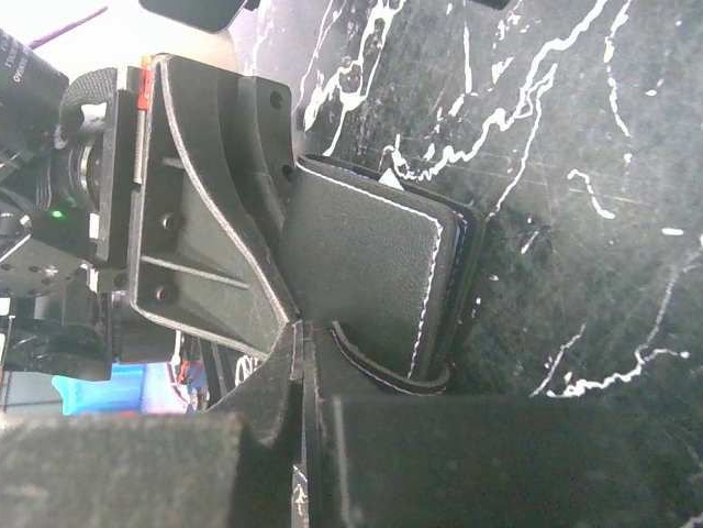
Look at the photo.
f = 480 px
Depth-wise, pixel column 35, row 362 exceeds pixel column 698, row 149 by 26.8 centimeters.
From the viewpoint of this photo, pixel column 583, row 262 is 8.5 centimeters away.
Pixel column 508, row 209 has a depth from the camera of 9.9 centimeters.
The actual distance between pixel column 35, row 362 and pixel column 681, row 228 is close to 39.8 centimeters.
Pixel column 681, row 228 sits 7.2 centimeters from the camera.
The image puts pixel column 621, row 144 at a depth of 7.9 centimeters.
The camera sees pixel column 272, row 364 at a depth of 10.2 centimeters.
